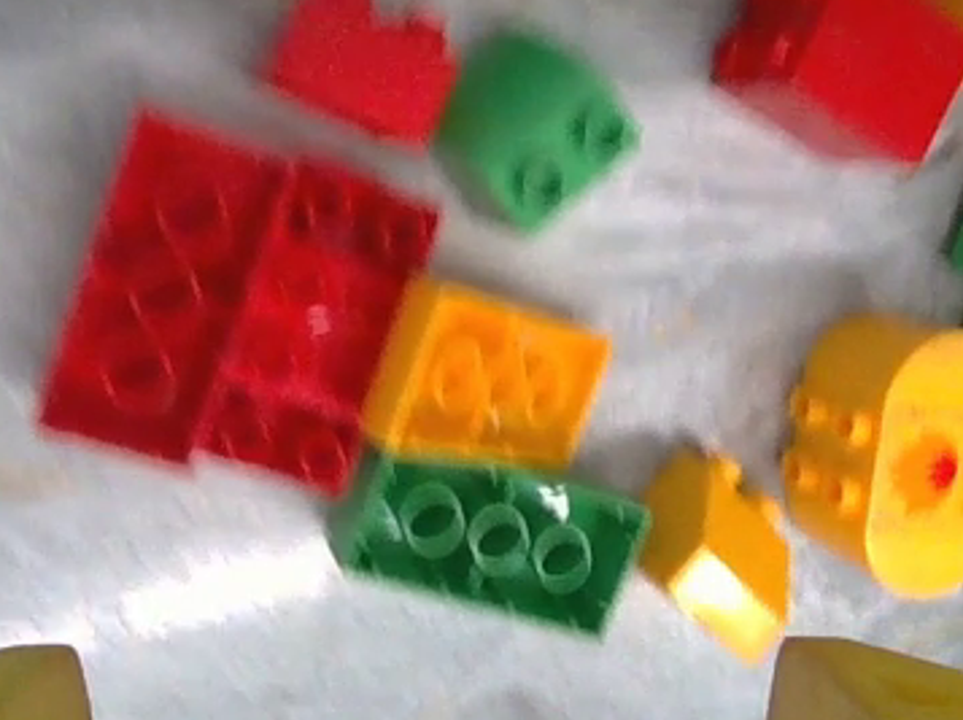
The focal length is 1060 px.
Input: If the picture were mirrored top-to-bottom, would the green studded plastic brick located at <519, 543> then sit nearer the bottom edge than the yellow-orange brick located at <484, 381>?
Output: no
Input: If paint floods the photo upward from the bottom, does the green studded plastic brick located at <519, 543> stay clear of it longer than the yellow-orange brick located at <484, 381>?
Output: no
